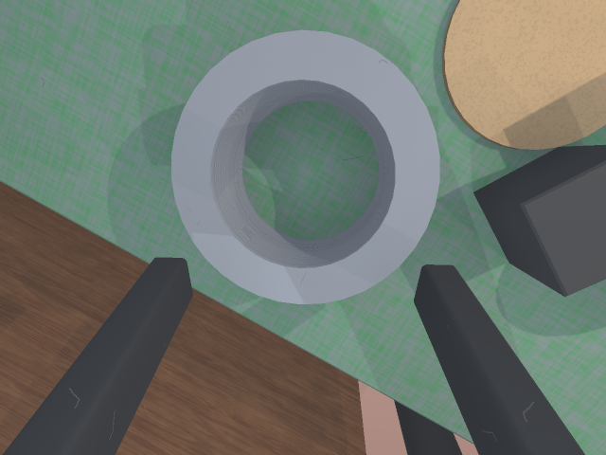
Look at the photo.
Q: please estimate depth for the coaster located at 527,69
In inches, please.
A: roughly 6.0 inches
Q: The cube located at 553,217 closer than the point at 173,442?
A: yes
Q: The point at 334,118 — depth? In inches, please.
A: roughly 6.6 inches
